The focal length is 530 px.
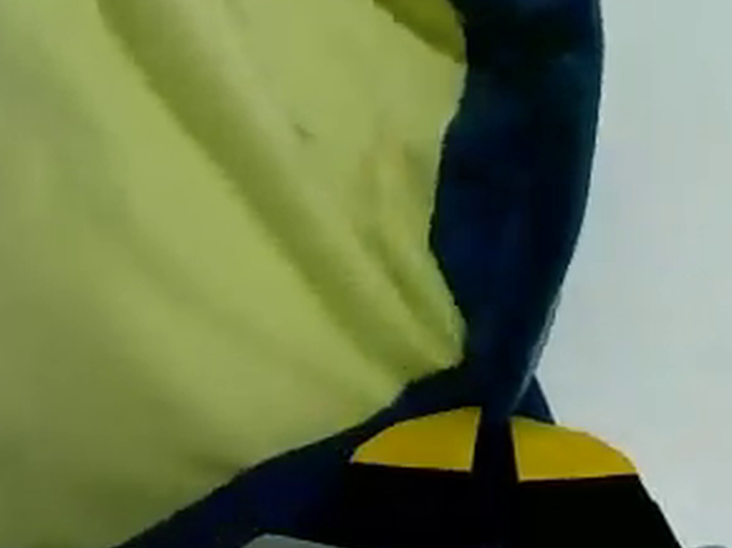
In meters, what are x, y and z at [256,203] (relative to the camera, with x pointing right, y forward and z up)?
(-0.028, 0.135, 0.017)

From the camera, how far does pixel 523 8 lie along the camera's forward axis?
137mm

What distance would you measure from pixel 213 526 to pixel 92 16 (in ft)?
0.494

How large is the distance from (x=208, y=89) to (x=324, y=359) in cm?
7.8

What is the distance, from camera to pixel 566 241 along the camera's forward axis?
4.67 inches

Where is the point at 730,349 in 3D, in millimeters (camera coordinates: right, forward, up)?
(112, 140, -29)

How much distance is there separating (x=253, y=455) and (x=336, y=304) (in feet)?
0.137

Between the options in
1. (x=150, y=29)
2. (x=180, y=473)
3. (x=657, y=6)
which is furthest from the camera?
(x=657, y=6)

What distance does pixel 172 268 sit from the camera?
12.7cm

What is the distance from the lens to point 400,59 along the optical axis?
15.2 cm

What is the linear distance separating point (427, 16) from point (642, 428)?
0.462 ft

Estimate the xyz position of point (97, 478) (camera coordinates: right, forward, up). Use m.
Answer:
(-0.065, 0.109, -0.050)

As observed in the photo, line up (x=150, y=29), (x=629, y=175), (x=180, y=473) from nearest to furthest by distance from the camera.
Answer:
(x=180, y=473), (x=150, y=29), (x=629, y=175)

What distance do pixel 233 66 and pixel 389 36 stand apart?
5.2 cm

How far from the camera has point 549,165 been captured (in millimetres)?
123

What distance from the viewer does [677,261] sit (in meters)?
0.148

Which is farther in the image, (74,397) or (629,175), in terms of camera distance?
(629,175)

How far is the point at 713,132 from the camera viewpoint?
16.9 cm

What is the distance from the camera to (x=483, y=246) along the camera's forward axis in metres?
0.129

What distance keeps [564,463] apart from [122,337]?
3.95 inches

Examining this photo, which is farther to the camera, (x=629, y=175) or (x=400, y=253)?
(x=629, y=175)

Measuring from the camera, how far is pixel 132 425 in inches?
4.51

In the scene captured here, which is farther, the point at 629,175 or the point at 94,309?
the point at 629,175
